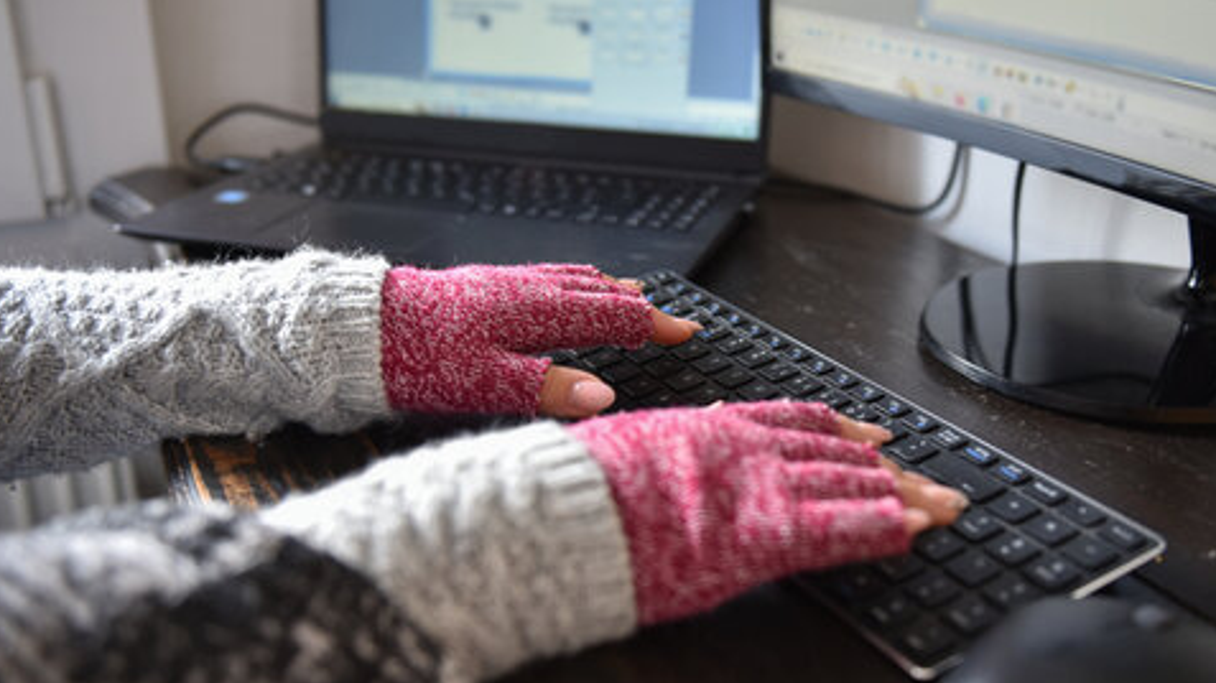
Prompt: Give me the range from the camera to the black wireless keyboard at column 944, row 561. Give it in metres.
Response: 0.647

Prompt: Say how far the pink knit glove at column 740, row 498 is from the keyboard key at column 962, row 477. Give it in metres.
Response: 0.111

